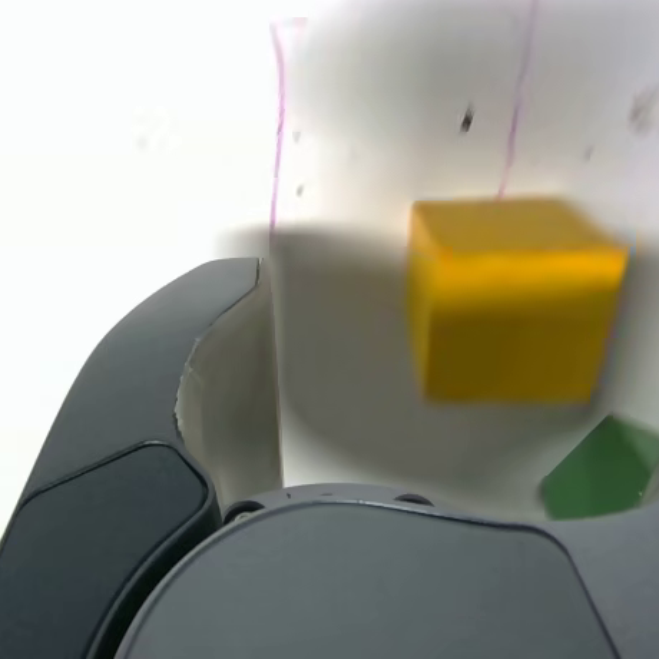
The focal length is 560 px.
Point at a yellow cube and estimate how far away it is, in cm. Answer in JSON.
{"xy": [513, 290], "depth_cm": 12.5}
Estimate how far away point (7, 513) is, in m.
0.236
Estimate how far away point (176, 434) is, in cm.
7.5
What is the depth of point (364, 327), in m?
0.177
